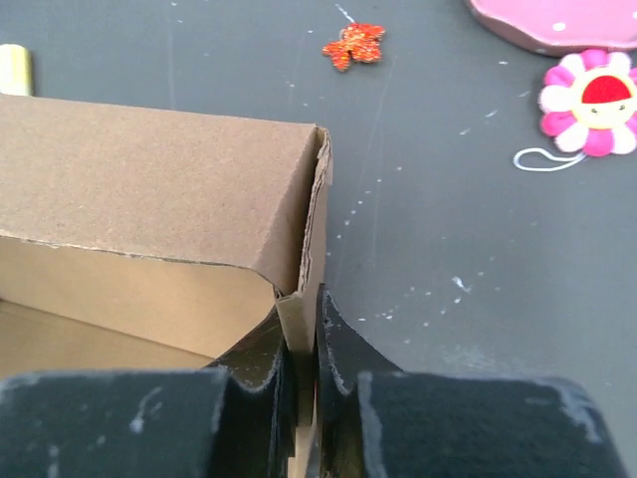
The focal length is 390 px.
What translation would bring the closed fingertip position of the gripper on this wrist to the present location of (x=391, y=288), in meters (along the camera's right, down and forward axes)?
(0.051, 0.009, 0.101)

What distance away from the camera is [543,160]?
25.5 centimetres

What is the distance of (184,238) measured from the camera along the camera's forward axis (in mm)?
86

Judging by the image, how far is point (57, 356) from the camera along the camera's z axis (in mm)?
250

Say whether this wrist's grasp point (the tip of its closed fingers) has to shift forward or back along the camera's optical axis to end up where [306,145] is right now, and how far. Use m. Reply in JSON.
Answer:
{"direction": "back", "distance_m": 0.040}

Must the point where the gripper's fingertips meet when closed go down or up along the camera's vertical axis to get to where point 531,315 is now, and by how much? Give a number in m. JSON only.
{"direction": "down", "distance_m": 0.024}

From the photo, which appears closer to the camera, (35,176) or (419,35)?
(35,176)

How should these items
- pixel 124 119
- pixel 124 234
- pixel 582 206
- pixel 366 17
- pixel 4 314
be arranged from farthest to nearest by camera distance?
pixel 366 17 → pixel 4 314 → pixel 582 206 → pixel 124 119 → pixel 124 234

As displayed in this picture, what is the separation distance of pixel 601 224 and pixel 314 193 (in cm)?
22.3

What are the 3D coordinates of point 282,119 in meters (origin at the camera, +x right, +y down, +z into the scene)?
(-0.027, -0.093, 0.293)

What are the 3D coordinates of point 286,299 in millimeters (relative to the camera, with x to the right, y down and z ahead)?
(-7, 13, 90)

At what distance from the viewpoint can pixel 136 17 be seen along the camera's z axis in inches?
13.38

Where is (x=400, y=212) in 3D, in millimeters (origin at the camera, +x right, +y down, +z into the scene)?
(55, -20, 261)

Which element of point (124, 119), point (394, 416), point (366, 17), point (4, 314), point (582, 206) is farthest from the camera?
point (366, 17)

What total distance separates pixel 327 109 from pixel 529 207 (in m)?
0.15

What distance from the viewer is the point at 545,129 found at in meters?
0.25

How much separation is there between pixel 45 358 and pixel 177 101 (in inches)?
8.23

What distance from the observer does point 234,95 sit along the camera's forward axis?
0.999 ft

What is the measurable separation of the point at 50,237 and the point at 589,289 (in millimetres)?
269

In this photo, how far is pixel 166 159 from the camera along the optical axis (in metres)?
0.10

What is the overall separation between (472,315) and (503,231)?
0.06 meters

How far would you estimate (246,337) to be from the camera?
0.10 metres

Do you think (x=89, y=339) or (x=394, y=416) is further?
(x=89, y=339)

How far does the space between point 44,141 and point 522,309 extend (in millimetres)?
248

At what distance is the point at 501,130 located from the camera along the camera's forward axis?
0.868 ft

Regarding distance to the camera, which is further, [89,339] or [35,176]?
[89,339]

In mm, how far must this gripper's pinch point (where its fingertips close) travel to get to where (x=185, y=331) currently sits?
109
